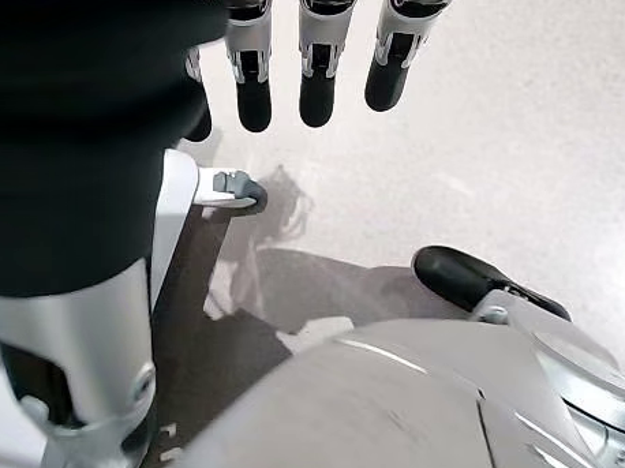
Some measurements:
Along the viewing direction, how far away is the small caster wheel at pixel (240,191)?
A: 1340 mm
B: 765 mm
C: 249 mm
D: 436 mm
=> B
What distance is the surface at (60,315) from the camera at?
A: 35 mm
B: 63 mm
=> B
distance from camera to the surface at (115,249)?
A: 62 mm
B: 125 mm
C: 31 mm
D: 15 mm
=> A
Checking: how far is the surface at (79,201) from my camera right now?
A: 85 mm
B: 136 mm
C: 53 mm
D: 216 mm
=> C
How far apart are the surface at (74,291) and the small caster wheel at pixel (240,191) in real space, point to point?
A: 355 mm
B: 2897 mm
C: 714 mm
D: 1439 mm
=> C
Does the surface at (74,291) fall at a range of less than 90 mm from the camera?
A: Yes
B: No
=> A
